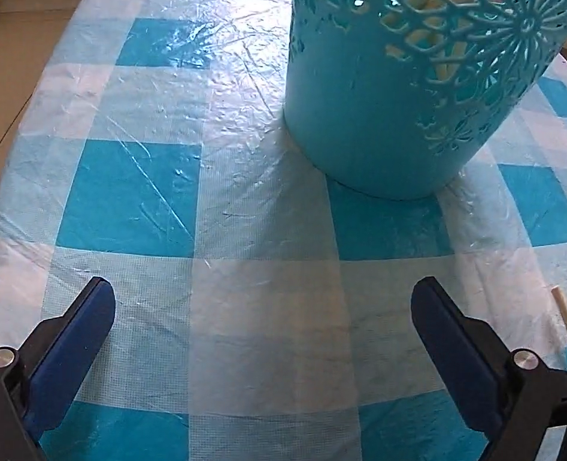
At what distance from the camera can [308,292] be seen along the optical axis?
0.448ft

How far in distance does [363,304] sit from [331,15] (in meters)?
0.104

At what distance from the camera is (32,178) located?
13.6cm

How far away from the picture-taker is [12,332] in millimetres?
104

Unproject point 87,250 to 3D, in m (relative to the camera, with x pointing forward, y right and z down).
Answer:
(0.127, -0.074, 0.010)

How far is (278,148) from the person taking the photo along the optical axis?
170 mm

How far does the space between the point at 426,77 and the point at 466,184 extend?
0.314ft

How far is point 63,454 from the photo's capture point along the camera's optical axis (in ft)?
0.291

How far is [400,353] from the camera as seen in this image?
0.129 metres

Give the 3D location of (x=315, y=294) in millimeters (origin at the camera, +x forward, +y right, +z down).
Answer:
(137, 12, 24)

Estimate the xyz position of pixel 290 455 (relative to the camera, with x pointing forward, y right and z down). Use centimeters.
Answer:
(10.5, 0.3, 7.5)

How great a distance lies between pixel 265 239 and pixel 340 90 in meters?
0.064

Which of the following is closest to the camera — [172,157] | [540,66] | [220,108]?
[540,66]

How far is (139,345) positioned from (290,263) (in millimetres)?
63

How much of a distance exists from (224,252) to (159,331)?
0.128 feet

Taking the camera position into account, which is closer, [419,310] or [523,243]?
[419,310]

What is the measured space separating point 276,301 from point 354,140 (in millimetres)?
69

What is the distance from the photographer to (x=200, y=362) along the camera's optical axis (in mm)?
116

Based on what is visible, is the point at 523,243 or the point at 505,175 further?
the point at 505,175

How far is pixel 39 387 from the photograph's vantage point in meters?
0.066

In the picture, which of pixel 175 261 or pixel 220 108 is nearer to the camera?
pixel 175 261

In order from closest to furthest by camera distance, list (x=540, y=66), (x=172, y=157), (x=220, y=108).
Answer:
1. (x=540, y=66)
2. (x=172, y=157)
3. (x=220, y=108)

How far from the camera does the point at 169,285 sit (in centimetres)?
12.8
